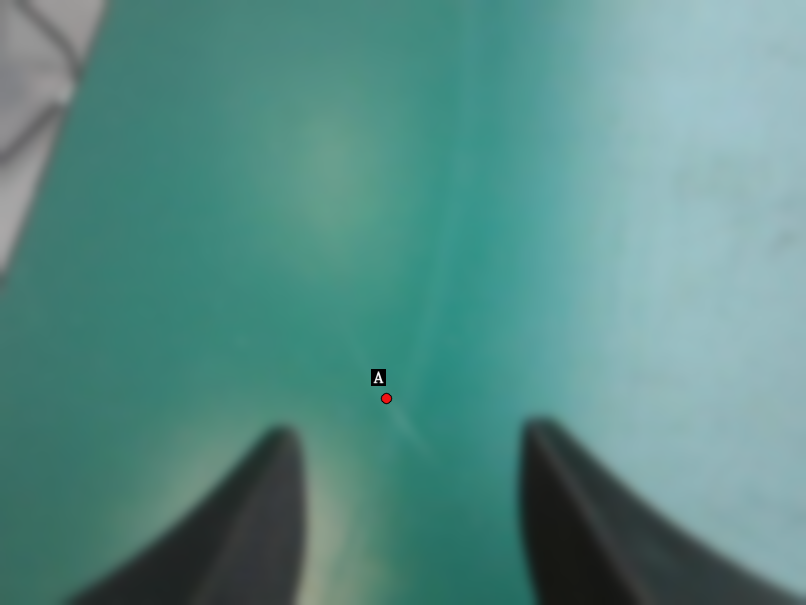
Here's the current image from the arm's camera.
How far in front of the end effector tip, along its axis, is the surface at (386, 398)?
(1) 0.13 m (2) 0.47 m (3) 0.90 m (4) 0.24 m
1

